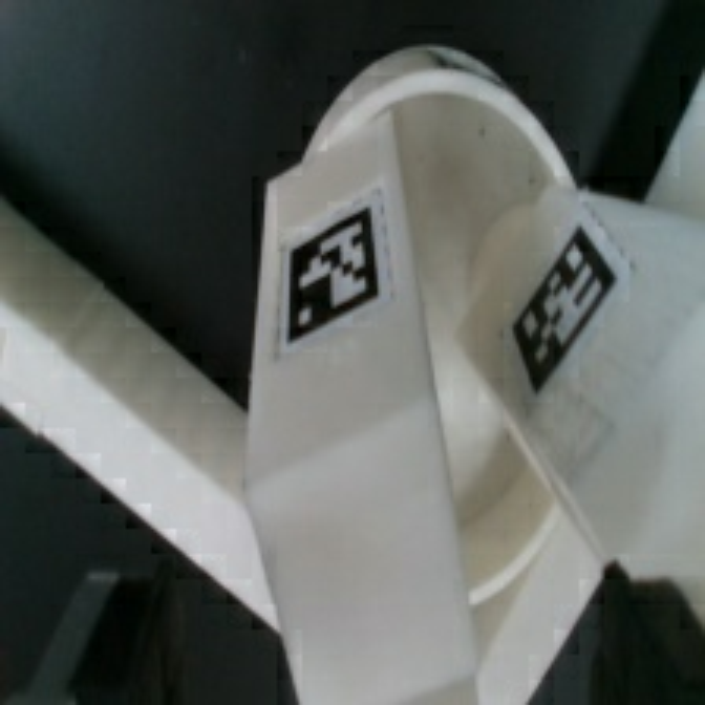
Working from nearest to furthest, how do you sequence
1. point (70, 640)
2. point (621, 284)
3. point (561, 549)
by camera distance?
point (70, 640), point (621, 284), point (561, 549)

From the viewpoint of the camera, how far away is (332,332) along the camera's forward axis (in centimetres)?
9.5

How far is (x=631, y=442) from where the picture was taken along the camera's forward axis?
0.278 ft

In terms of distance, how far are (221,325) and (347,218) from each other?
85mm

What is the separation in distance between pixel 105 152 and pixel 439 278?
114 millimetres

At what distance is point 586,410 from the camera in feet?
0.313

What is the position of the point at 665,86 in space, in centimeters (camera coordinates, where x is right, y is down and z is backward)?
(9.5, -4.5, -15.4)

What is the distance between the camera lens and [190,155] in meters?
0.167

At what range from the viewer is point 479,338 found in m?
0.142

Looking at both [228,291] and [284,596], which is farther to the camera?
[228,291]

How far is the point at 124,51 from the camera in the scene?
160mm

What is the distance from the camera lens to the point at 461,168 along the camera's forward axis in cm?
15.5

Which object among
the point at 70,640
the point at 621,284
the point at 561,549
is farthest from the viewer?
the point at 561,549

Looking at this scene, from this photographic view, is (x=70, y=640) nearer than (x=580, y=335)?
Yes

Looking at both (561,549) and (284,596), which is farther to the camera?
(561,549)

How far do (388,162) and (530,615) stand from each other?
0.337ft

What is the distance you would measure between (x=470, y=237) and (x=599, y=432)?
0.077 metres

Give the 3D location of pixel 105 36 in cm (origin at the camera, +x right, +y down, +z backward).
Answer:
(-8.0, -5.6, -15.9)

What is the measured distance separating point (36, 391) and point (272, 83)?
0.092 m

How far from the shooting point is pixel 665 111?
156 millimetres

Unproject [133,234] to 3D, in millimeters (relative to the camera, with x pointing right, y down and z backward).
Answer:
(-78, -22, -174)

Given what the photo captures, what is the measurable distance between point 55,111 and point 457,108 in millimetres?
131

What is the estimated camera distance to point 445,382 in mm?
172
